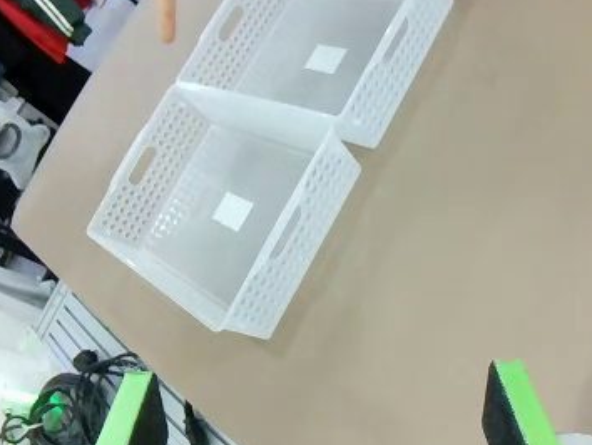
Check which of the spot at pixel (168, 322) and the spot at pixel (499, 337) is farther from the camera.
spot at pixel (168, 322)

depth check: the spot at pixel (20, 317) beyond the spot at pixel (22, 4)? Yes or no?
yes

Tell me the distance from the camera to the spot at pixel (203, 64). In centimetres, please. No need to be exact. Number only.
74

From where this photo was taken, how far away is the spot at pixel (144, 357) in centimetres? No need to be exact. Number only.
67

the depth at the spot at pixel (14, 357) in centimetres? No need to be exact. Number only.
97

